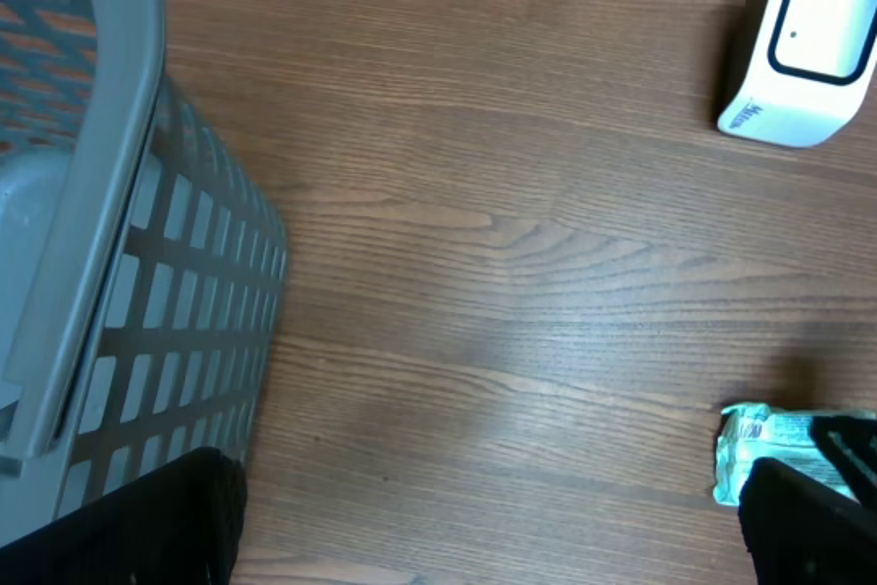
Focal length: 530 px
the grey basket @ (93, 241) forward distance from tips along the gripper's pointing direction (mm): 56
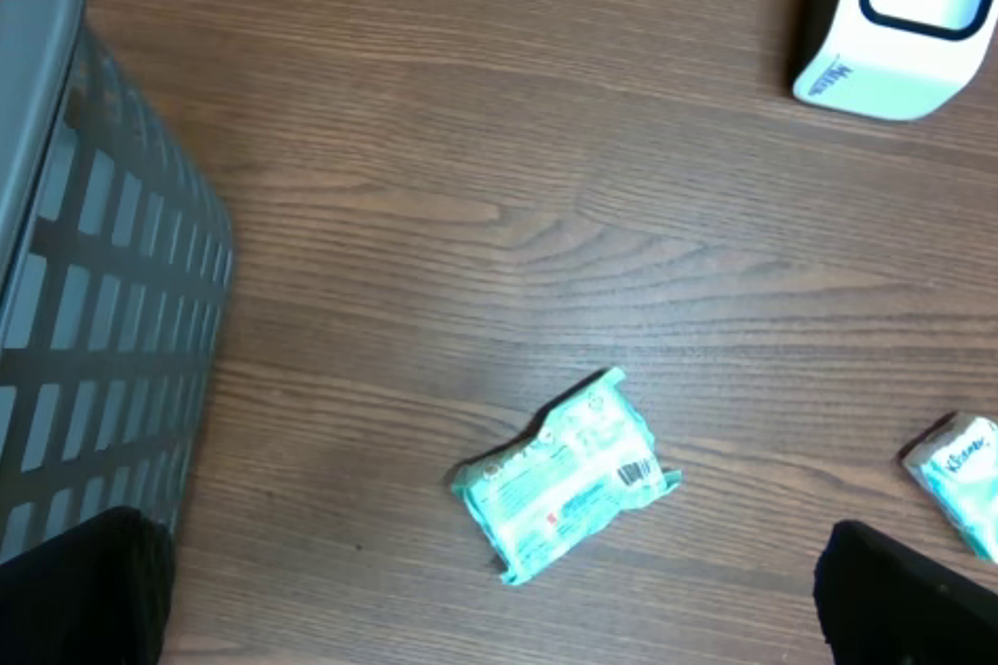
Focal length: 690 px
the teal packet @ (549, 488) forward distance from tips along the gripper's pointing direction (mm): 231
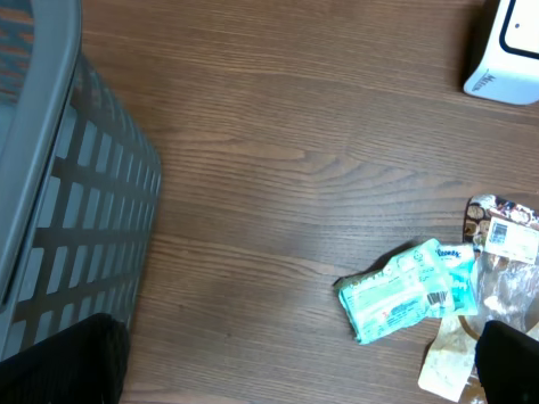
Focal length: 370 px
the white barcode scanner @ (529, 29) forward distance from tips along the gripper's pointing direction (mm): 347
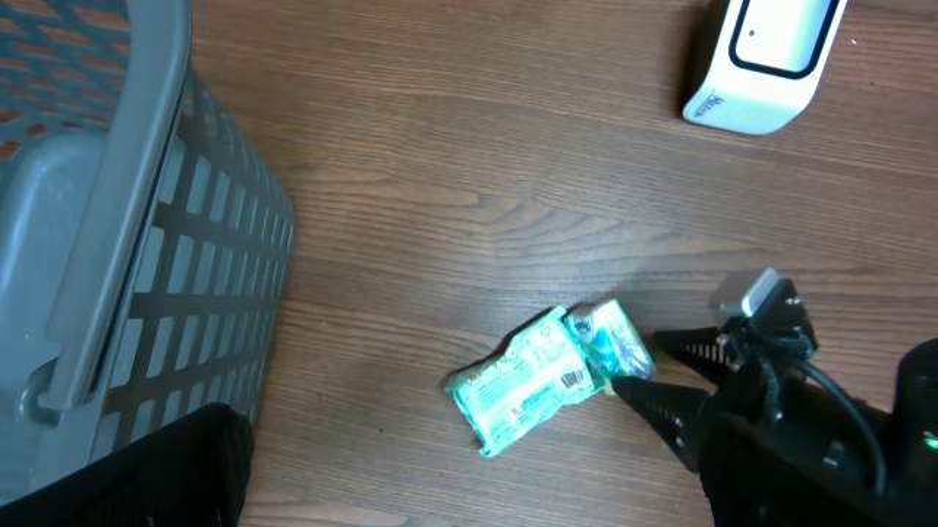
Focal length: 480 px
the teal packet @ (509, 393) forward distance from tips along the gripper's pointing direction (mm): 229
